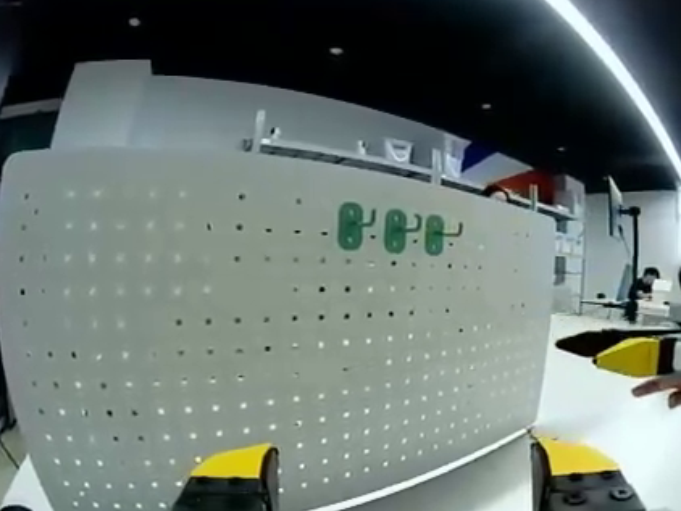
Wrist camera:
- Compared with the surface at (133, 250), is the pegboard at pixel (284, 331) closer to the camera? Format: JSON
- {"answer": false}
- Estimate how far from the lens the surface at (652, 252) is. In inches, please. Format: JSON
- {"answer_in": 149.7}
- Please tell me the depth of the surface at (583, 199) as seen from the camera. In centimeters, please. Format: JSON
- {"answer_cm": 434.8}
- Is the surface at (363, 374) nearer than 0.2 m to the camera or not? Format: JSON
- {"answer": false}
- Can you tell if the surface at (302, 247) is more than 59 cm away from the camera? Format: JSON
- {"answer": false}
